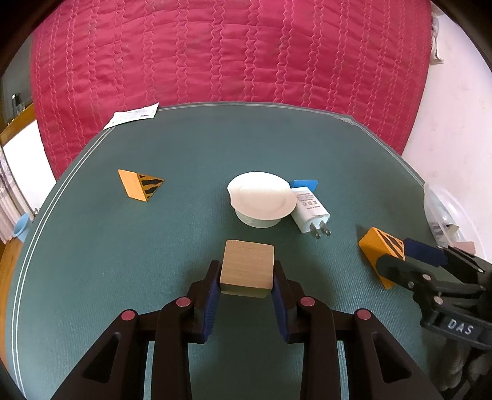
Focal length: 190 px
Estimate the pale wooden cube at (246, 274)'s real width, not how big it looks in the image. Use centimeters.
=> roughly 2.9 centimeters
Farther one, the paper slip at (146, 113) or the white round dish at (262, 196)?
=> the paper slip
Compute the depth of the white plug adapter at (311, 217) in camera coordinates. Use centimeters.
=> roughly 16.2 centimeters
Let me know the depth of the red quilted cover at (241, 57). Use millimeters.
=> roughly 406 millimeters
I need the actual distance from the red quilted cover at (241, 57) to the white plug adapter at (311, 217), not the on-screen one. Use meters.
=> roughly 0.525 meters
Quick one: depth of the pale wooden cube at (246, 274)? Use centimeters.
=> roughly 10.2 centimeters
